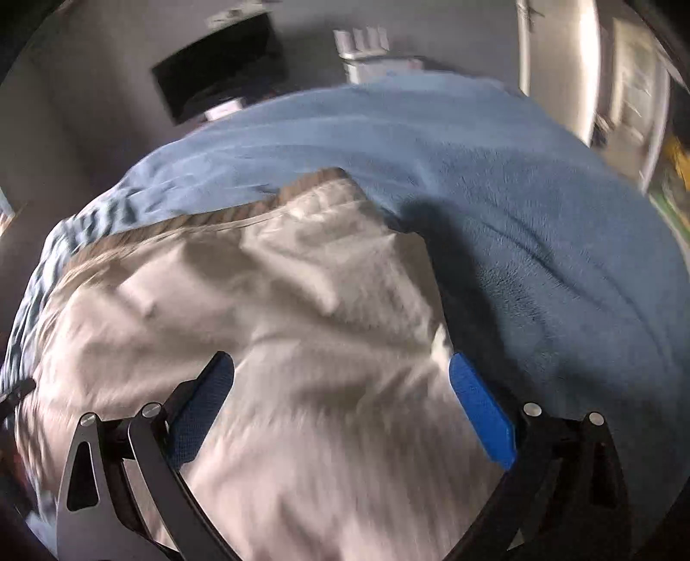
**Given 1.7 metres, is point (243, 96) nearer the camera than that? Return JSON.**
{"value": true}

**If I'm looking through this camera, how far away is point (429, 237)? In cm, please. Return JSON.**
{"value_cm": 20.9}

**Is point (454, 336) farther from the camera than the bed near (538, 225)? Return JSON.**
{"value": false}

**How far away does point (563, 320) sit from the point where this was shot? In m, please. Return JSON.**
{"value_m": 0.134}

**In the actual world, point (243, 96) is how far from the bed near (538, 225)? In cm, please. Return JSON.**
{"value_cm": 140.3}

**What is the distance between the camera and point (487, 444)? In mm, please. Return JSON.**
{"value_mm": 66}

